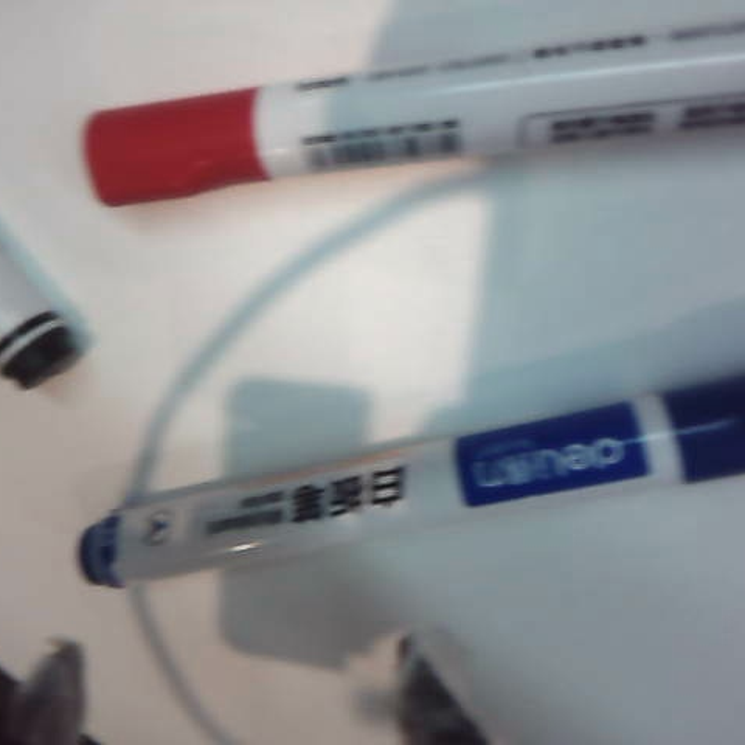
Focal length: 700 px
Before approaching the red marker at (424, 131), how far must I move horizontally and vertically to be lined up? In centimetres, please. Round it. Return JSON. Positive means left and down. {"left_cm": -3, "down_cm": -6}
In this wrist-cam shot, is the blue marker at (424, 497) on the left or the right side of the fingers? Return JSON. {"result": "right"}
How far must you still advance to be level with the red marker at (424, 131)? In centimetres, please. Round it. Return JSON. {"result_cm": 5}
